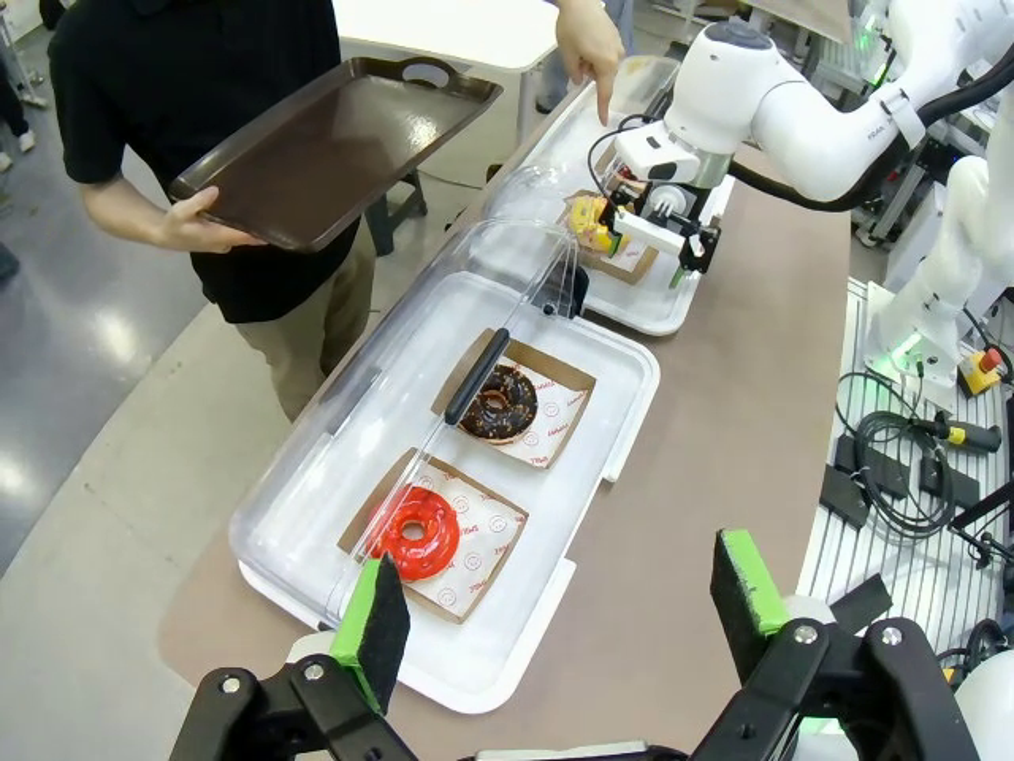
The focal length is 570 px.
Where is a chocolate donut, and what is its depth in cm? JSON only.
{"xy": [501, 413], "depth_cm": 66.0}
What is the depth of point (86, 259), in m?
1.902
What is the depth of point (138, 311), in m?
1.796
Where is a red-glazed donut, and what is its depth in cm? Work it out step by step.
Position in the image: (420, 558)
Endpoints: (388, 522), (456, 553)
Size in the image = √((456 - 388)² + (553 - 522)²) = 75 px
Actual size ≈ 7.5 cm
Depth = focal length · actual size / size in the image = 570 · 7.5 / 75 = 57.0 cm
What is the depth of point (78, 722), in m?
1.062
